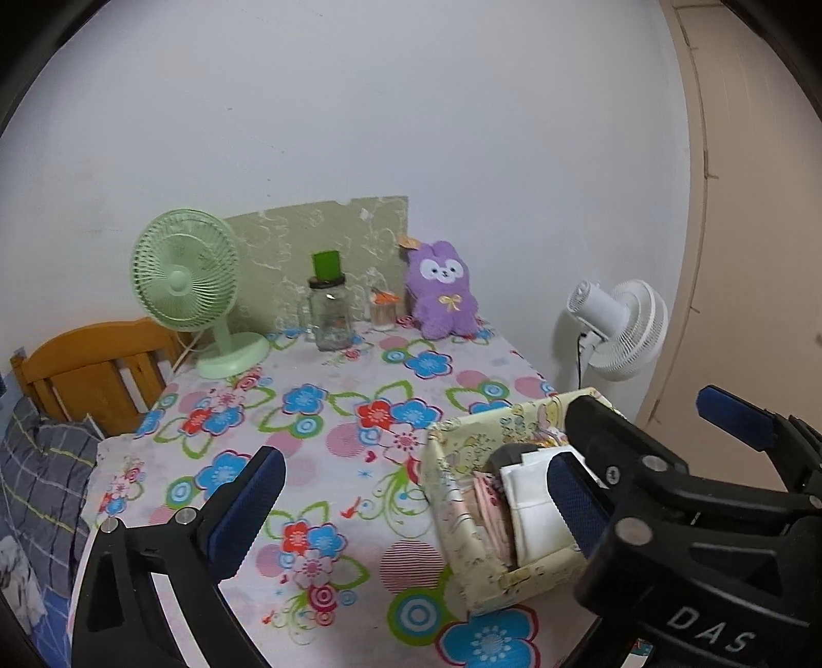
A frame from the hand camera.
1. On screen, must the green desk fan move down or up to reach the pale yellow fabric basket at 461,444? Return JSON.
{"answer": "down"}
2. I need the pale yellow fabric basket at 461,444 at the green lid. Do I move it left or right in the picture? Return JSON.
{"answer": "left"}
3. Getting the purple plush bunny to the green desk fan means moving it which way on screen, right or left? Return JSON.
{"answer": "left"}
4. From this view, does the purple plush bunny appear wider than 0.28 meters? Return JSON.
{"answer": false}
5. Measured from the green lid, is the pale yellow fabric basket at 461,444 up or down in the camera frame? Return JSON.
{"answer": "down"}
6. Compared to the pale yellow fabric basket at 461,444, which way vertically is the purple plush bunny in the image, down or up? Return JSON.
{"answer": "up"}
